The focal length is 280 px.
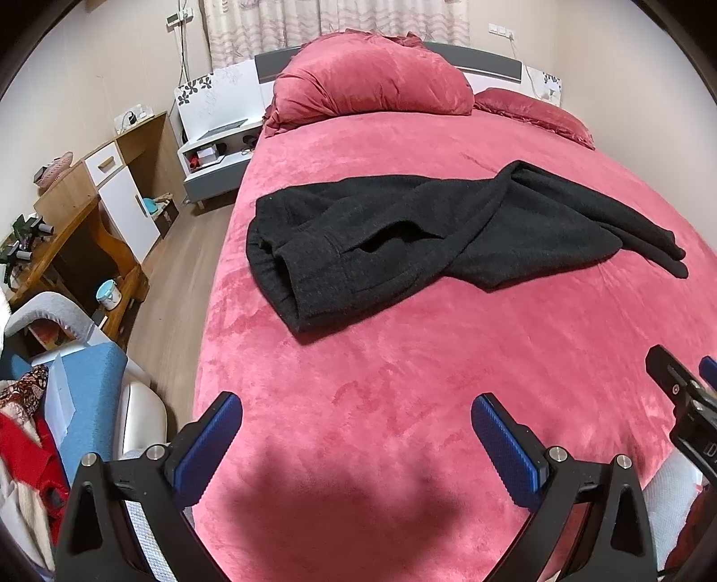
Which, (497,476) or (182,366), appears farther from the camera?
(182,366)

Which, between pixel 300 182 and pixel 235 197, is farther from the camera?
pixel 235 197

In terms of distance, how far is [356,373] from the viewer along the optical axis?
23.4 centimetres

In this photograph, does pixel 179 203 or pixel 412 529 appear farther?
pixel 179 203

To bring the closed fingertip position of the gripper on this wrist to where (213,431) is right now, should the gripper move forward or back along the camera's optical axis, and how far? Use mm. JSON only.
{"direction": "back", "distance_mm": 50}

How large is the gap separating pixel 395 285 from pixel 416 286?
0.102 feet

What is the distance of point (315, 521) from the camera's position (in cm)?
15.6

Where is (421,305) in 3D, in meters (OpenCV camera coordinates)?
(0.069, -0.005, 0.271)

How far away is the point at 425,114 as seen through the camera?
83.0 centimetres

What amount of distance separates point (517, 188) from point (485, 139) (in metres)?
0.47

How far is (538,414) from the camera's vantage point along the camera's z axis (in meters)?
0.19

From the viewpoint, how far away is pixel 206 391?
0.782ft

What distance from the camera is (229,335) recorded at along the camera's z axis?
0.911 feet

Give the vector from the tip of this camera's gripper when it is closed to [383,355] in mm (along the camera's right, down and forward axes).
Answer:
(27, 6, 112)

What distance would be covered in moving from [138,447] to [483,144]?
1.16 m

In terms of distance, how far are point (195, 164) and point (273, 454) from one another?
1.70 meters

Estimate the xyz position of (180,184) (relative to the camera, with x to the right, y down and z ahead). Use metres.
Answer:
(-1.234, -0.891, 1.512)

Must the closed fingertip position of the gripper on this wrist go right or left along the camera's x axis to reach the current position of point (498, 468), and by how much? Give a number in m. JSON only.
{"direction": "right", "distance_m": 0.053}

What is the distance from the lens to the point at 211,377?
0.814 feet

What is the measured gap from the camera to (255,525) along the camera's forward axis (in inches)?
5.98

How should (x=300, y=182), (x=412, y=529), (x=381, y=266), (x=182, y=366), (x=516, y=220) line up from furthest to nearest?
(x=182, y=366) → (x=300, y=182) → (x=516, y=220) → (x=381, y=266) → (x=412, y=529)

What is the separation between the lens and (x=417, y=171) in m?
0.46

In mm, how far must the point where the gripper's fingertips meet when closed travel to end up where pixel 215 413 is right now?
67

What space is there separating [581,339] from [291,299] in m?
0.32

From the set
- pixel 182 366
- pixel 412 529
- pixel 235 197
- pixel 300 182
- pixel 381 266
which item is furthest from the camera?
pixel 235 197

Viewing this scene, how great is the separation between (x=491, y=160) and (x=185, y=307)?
113.6 cm

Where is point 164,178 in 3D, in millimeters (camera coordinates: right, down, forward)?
(-1351, -938, 1437)
